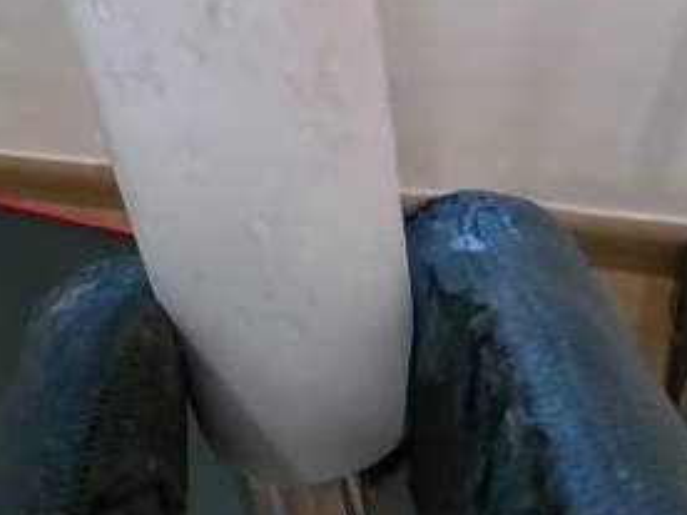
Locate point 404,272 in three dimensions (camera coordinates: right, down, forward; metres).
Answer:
(0.005, 0.001, 0.083)

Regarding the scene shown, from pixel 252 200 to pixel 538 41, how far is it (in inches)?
25.81

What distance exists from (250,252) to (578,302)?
0.025 meters

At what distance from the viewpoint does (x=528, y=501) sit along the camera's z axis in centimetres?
6.5

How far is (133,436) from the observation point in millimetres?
68

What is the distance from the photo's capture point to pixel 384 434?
87 mm

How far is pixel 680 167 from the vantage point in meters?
0.790

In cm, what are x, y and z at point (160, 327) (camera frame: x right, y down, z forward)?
(-1.5, 0.6, 8.0)

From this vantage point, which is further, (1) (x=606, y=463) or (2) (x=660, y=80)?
(2) (x=660, y=80)

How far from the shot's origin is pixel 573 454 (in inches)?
2.55

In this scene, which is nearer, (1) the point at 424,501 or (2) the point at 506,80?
(1) the point at 424,501

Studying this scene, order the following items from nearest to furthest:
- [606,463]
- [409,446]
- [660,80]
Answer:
[606,463] → [409,446] → [660,80]

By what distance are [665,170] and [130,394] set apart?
77.0 cm

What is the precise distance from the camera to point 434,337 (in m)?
0.082

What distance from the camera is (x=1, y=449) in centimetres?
6.7

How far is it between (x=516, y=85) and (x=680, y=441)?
692mm

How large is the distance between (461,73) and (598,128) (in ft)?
0.361

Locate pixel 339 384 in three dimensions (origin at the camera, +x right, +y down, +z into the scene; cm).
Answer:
(-0.1, 1.0, 8.2)

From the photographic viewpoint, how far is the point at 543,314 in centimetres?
7.5

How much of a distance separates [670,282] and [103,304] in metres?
0.878

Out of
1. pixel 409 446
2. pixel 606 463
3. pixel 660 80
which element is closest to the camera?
pixel 606 463

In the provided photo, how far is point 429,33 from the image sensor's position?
0.706 m
